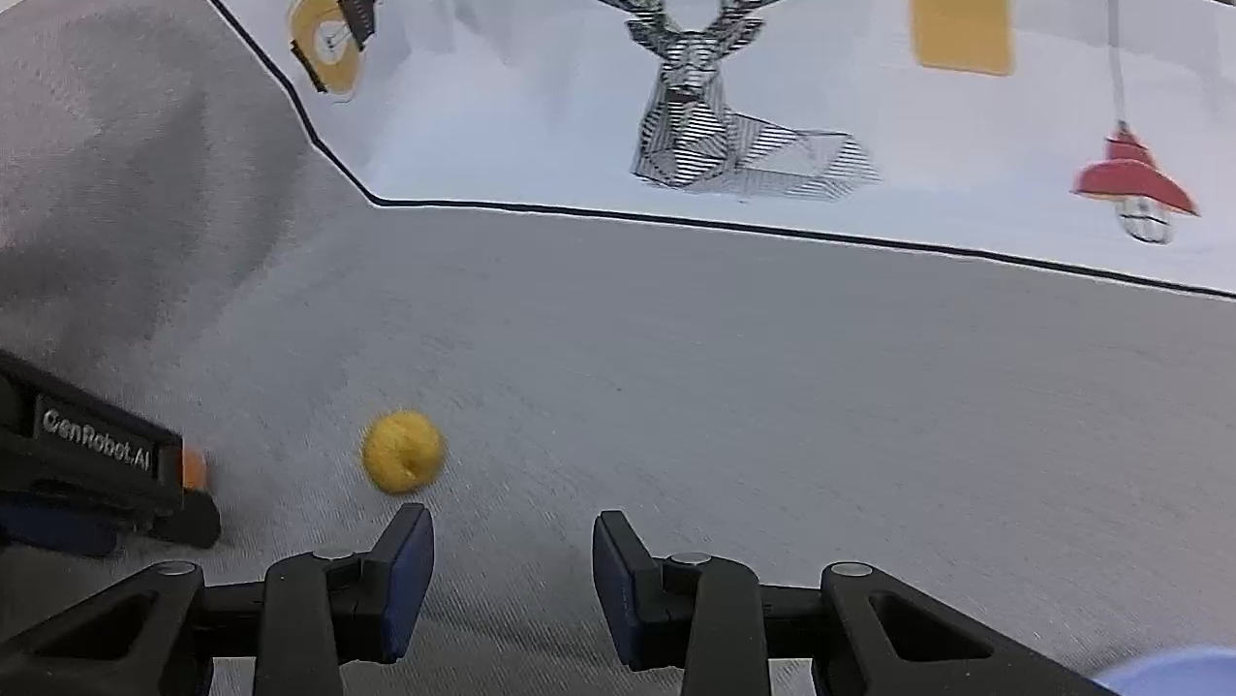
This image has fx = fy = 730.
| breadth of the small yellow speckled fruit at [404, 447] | 1 inch |
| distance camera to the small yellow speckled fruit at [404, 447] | 9 inches |
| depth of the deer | 14 inches |
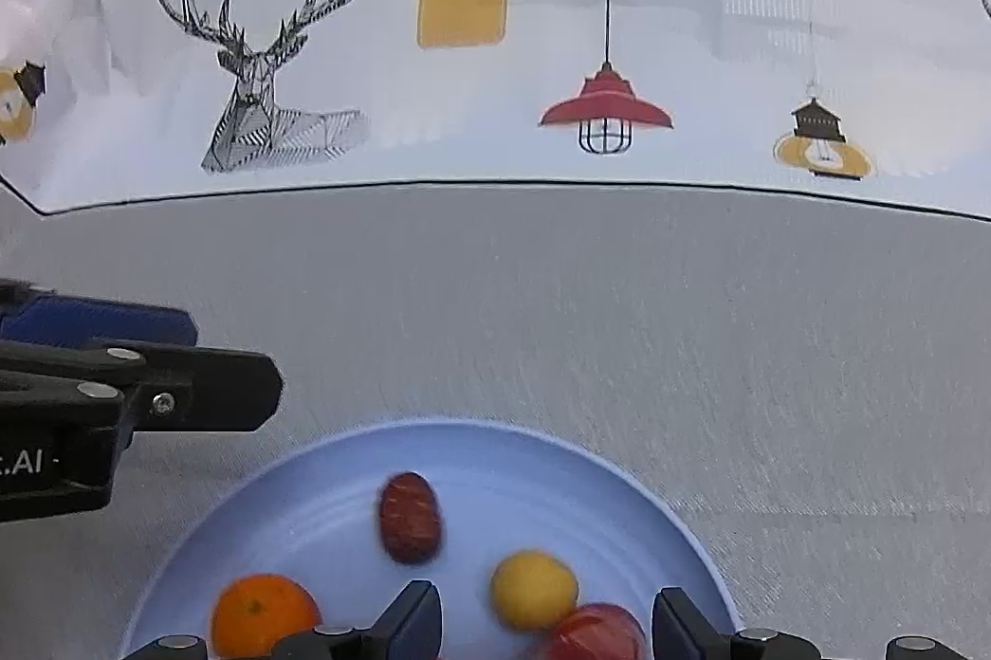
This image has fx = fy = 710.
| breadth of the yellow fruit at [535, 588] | 1 inch |
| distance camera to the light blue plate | 10 inches |
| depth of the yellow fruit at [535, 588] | 9 inches |
